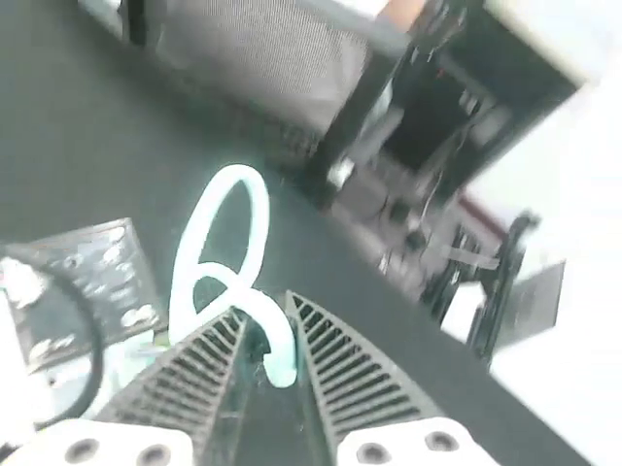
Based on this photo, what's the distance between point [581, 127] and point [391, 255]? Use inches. Estimated: 27 inches.
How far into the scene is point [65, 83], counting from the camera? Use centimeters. The depth is 47 centimeters.
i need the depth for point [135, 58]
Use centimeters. Approximately 52 centimeters.
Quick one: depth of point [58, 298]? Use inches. About 14 inches from the camera.
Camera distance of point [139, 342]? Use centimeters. About 36 centimeters.
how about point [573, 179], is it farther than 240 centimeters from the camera No.
